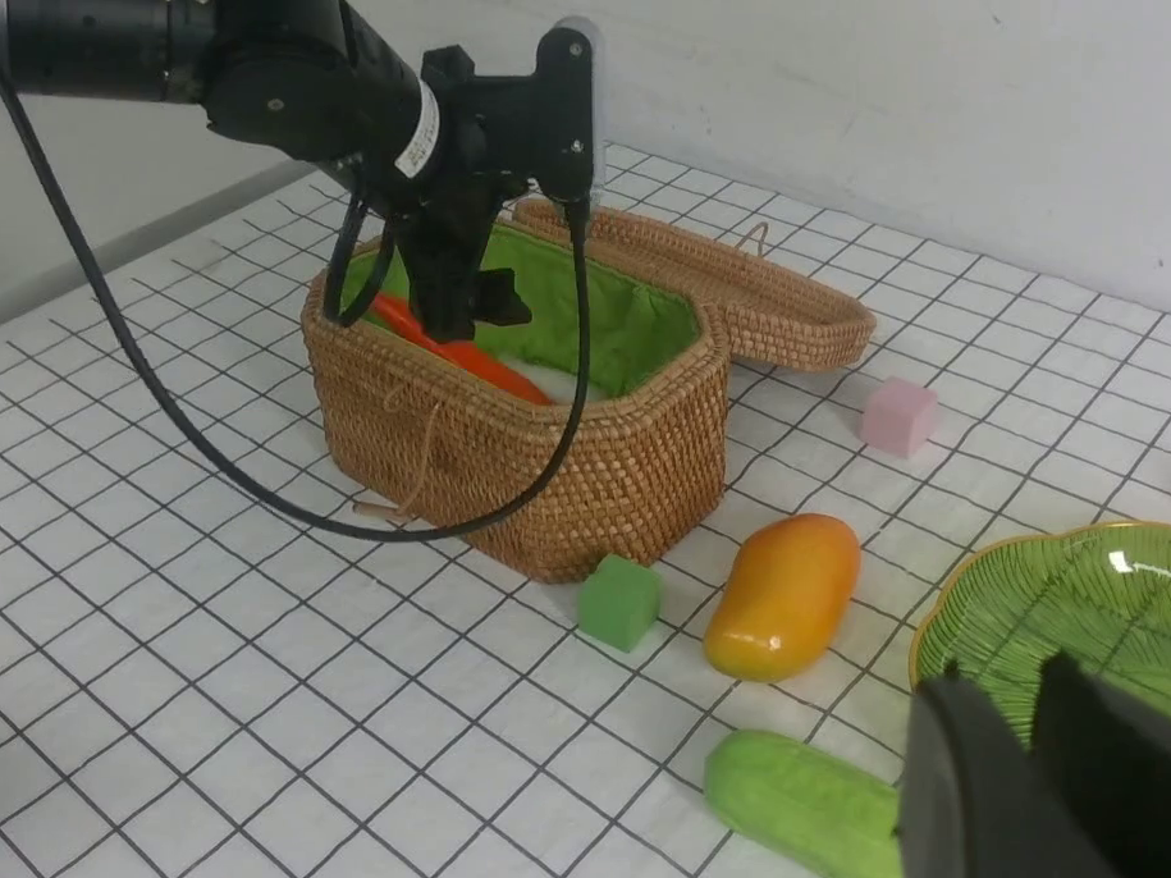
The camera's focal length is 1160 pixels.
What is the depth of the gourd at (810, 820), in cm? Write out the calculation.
True span ≈ 5.0 cm
Opposite edges: (791, 857), (841, 761)
Span in the image = √((841 − 791)² + (857 − 761)²) = 108 px
Depth = focal length × true span ÷ span in the image = 1160 × 5.0 ÷ 108 = 53.7 cm
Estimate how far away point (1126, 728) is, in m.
0.097
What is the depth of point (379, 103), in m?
0.471
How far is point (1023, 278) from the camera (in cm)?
93.3
